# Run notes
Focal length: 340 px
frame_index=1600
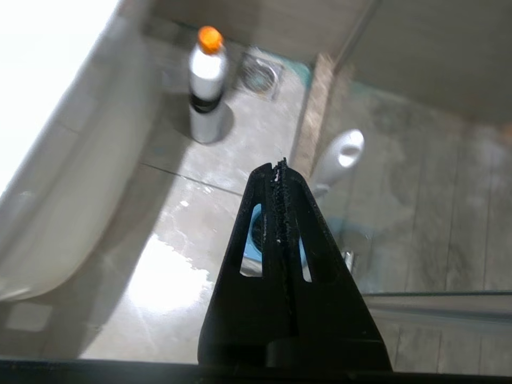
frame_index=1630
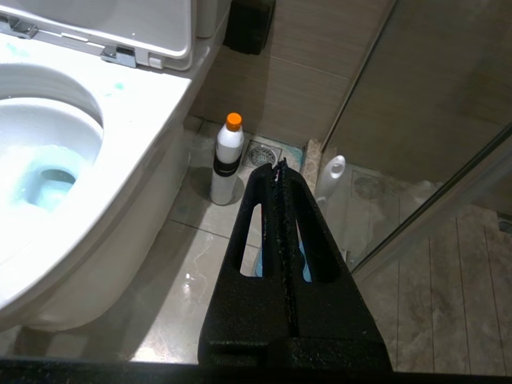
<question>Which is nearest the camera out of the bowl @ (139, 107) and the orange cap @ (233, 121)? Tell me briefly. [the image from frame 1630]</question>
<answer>The bowl, by the look of it.</answer>
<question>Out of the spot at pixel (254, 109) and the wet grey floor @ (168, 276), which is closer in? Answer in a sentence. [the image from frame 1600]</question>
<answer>The wet grey floor @ (168, 276) sits closer.</answer>
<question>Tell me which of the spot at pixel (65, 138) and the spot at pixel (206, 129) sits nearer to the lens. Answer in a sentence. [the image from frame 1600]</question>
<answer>Pretty sure it's the spot at pixel (65, 138).</answer>
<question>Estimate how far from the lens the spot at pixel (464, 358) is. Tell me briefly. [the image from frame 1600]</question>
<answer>Depth: 658 millimetres.</answer>
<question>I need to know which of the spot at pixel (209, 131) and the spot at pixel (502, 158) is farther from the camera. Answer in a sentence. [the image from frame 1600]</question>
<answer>The more distant is the spot at pixel (502, 158).</answer>
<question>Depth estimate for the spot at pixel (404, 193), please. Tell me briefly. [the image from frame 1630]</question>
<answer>Looks like 1008 millimetres.</answer>
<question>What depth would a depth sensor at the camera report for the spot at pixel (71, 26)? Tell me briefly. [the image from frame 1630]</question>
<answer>Close to 484 millimetres.</answer>
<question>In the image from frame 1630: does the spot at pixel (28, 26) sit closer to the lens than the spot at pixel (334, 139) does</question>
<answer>Yes.</answer>
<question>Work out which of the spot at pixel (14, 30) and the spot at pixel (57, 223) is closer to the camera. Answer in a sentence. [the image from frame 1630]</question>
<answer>It looks like the spot at pixel (57, 223) is nearer.</answer>
